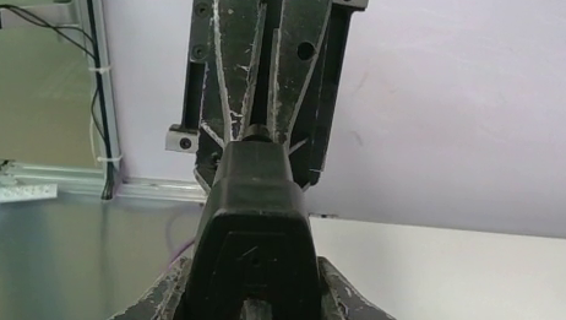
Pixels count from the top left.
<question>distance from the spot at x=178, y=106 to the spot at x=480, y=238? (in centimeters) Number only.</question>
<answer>54.2</answer>
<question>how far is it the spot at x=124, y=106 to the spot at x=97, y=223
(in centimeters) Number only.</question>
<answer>19.9</answer>
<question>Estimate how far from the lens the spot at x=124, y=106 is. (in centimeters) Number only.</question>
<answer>86.9</answer>
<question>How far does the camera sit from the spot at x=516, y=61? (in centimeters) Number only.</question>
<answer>82.8</answer>
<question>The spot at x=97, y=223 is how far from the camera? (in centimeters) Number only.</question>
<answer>82.9</answer>
